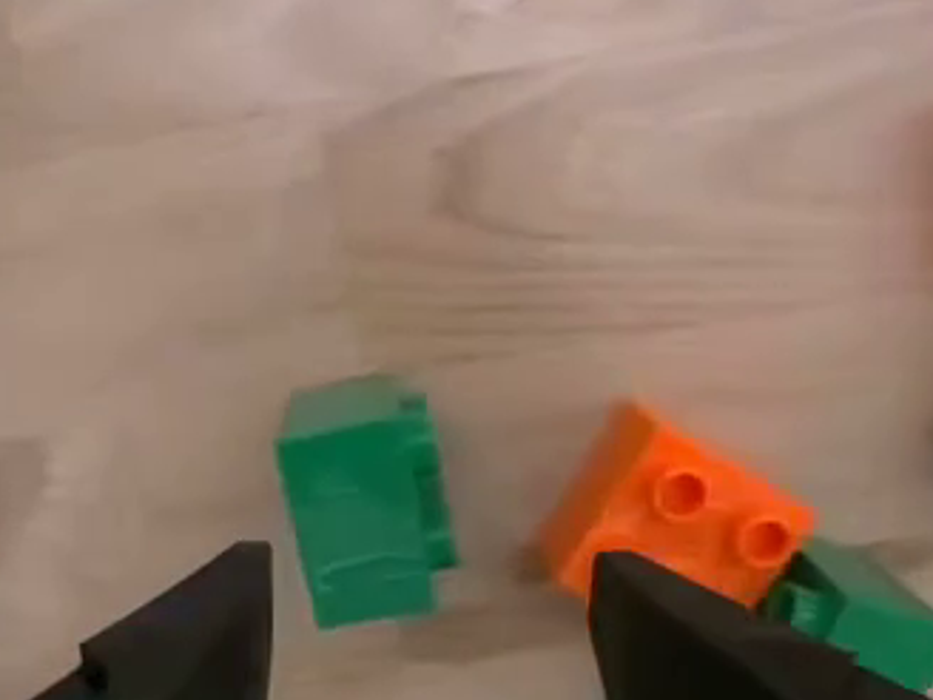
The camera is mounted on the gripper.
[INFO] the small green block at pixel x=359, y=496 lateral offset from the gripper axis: Left 0.3 inches
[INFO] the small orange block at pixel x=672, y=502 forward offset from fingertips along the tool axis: 1.9 inches
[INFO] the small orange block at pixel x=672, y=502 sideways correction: Right 1.8 inches
